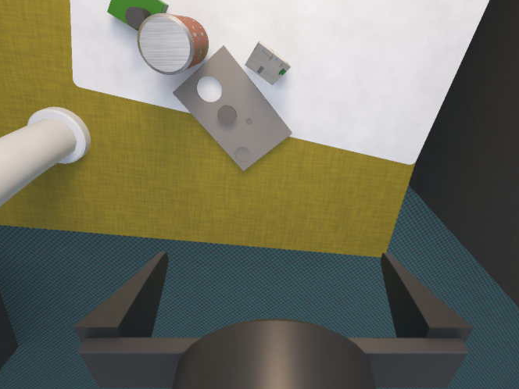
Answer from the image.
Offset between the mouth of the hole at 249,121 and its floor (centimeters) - 0.3 cm
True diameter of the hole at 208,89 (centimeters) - 4.0 cm
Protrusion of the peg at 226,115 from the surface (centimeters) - 0.6 cm
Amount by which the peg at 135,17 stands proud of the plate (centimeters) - 3.3 cm
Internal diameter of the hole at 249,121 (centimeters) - 1.1 cm
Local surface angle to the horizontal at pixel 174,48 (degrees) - 0°
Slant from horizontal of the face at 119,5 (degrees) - 0°
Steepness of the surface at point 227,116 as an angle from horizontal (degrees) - 0°
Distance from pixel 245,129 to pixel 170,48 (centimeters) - 18.5 cm
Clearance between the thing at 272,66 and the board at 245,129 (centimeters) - 0.6 cm
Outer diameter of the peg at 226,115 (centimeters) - 3.1 cm
